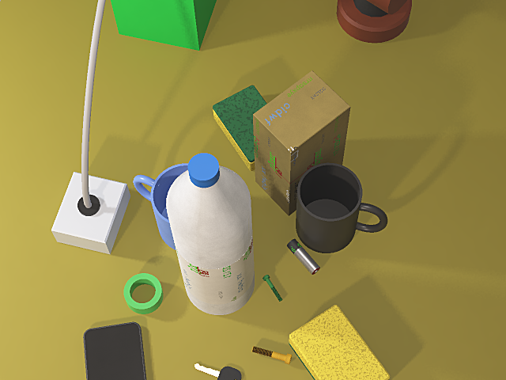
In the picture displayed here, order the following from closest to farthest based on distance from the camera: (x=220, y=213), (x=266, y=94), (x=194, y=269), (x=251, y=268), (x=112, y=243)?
(x=220, y=213) → (x=194, y=269) → (x=251, y=268) → (x=112, y=243) → (x=266, y=94)

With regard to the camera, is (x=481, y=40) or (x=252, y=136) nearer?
(x=252, y=136)

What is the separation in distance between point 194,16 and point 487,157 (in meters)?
0.436

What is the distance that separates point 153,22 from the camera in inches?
51.10

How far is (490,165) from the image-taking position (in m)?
1.243

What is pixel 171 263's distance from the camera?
1.190 m

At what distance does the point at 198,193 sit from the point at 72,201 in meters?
0.323

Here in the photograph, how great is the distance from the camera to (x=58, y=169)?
125.3 centimetres

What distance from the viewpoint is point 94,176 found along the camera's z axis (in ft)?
3.946

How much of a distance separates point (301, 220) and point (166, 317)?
8.11 inches

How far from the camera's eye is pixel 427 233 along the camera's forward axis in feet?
3.940

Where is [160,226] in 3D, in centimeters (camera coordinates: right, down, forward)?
(-11.5, 4.5, 116.1)

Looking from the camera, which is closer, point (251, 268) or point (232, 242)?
point (232, 242)

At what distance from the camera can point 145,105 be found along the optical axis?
129.5 cm

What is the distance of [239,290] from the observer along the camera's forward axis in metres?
1.106

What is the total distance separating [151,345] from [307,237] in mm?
234

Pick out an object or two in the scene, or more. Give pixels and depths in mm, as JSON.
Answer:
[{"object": "bolt", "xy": [273, 355], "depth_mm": 1124}, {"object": "bottle", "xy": [213, 235], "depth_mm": 946}]

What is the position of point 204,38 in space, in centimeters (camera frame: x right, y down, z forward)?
(-7.0, -21.8, 134.3)
